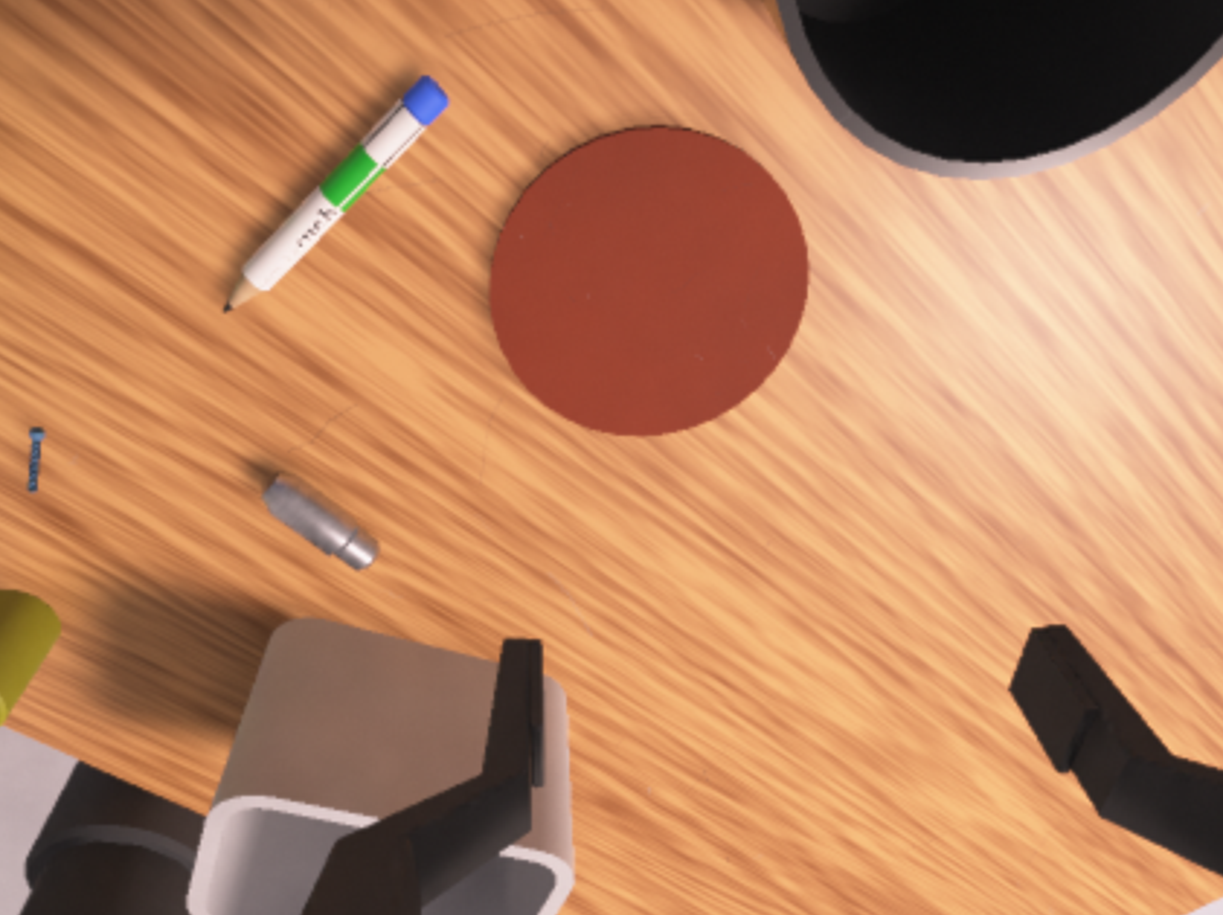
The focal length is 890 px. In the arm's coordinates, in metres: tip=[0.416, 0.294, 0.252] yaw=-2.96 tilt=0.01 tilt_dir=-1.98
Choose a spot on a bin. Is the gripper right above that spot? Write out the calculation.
Bin: at (364, 762)
Where the gripper would land: (656, 285)
Offset right in the image ≈ -0.102 m
Offset up in the image ≈ -0.146 m
Image right, in the arm's axes = (cos(yaw), sin(yaw)) = (cos(-2.96), sin(-2.96)) = (-0.984, -0.181)
Image up, in the arm's axes = (-sin(yaw), cos(yaw)) = (0.181, -0.984)
Move = offset right × image right + offset up × image up = -0.102 × (-0.984, -0.181) + (-0.146) × (0.181, -0.984) = (0.074, 0.162) m
Target = tip + move = (0.416, 0.294) + (0.074, 0.162) = (0.490, 0.456) m
Distance to move = √(0.074² + 0.162²) = 0.178 m
Lined up (within 0.02 m)? 0.178 ≥ 0.02, so no
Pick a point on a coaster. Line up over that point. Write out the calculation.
Coaster: at (649, 280)
Where the gripper would land: (656, 285)
Offset right in the image ≈ -0.003 m
Offset up in the image ≈ 0.002 m
Image right, in the arm's axes = (cos(yaw), sin(yaw)) = (cos(-2.96), sin(-2.96)) = (-0.984, -0.181)
Image up, in the arm's axes = (-sin(yaw), cos(yaw)) = (0.181, -0.984)
Move = offset right × image right + offset up × image up = -0.003 × (-0.984, -0.181) + 0.002 × (0.181, -0.984) = (0.003, -0.001) m
Target = tip + move = (0.416, 0.294) + (0.003, -0.001) = (0.419, 0.293) m
Distance to move = √(0.003² + (-0.001)²) = 0.003 m
Lined up already (within 0.02 m)? 0.003 < 0.02, so yes
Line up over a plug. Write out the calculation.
Plug: at (321, 521)
Where the gripper would land: (656, 285)
Offset right in the image ≈ -0.116 m
Offset up in the image ≈ -0.078 m
Image right, in the arm's axes = (cos(yaw), sin(yaw)) = (cos(-2.96), sin(-2.96)) = (-0.984, -0.181)
Image up, in the arm's axes = (-sin(yaw), cos(yaw)) = (0.181, -0.984)
Move = offset right × image right + offset up × image up = -0.116 × (-0.984, -0.181) + (-0.078) × (0.181, -0.984) = (0.100, 0.098) m
Target = tip + move = (0.416, 0.294) + (0.100, 0.098) = (0.516, 0.392) m
Distance to move = √(0.100² + 0.098²) = 0.140 m
Lined up already (within 0.02 m)? 0.140 ≥ 0.02, so no
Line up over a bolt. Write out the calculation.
Bolt: at (36, 457)
Where the gripper would land: (656, 285)
Offset right in the image ≈ -0.213 m
Offset up in the image ≈ -0.057 m
Image right, in the arm's axes = (cos(yaw), sin(yaw)) = (cos(-2.96), sin(-2.96)) = (-0.984, -0.181)
Image up, in the arm's axes = (-sin(yaw), cos(yaw)) = (0.181, -0.984)
Move = offset right × image right + offset up × image up = -0.213 × (-0.984, -0.181) + (-0.057) × (0.181, -0.984) = (0.199, 0.095) m
Target = tip + move = (0.416, 0.294) + (0.199, 0.095) = (0.615, 0.389) m
Distance to move = √(0.199² + 0.095²) = 0.221 m
Lined up already (within 0.02 m)? 0.221 ≥ 0.02, so no
